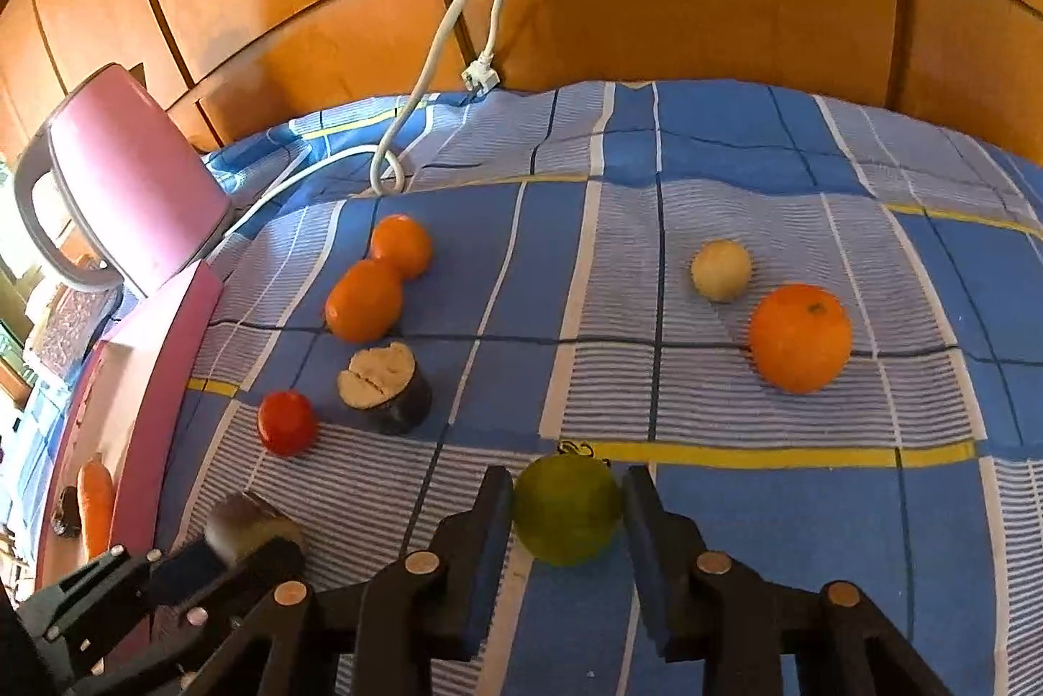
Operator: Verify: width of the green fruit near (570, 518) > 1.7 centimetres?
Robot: Yes
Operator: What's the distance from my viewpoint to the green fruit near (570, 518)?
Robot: Estimated at 11.5 centimetres.
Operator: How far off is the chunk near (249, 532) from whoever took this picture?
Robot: I'd say 11.2 centimetres.
